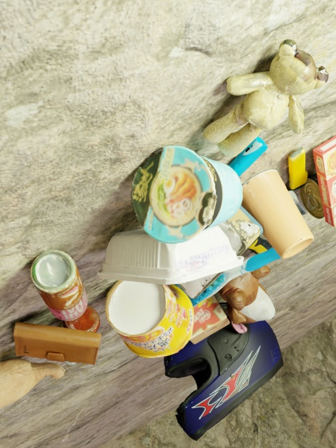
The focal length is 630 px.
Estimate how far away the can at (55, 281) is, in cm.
84.7
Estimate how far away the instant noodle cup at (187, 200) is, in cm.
76.1
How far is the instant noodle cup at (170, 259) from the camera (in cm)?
84.0
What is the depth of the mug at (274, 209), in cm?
96.6
